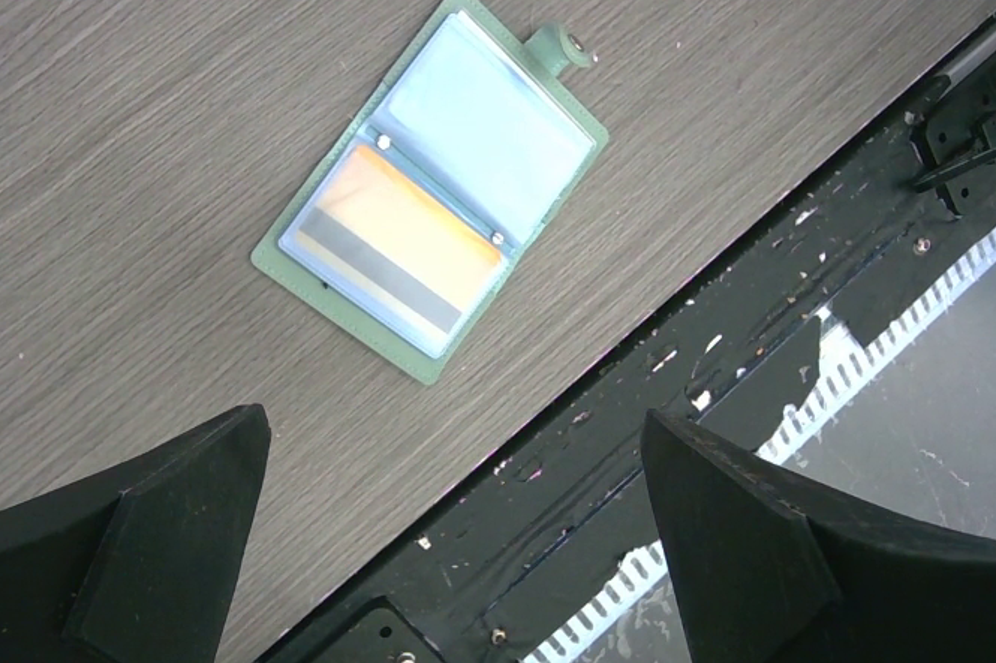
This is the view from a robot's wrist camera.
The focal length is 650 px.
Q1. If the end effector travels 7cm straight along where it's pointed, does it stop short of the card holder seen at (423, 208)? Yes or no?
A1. yes

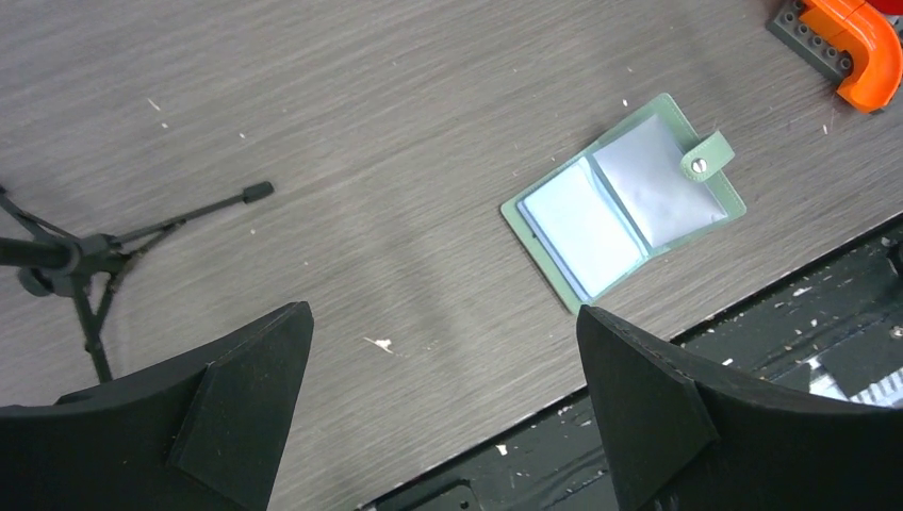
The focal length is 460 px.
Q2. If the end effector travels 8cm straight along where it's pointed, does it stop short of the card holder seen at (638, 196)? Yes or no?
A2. yes

